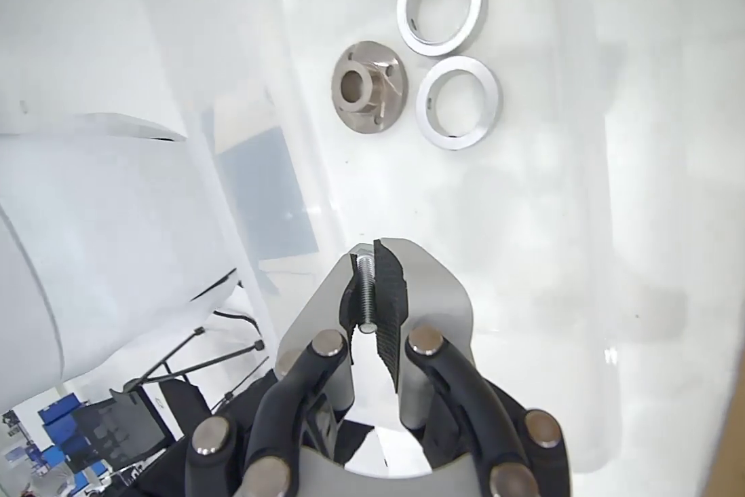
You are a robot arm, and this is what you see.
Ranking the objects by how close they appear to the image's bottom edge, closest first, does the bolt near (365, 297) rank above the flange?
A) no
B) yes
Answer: B)
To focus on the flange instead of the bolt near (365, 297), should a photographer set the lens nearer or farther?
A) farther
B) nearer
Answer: A)
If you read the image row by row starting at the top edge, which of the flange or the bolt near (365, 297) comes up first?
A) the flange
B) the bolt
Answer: A)
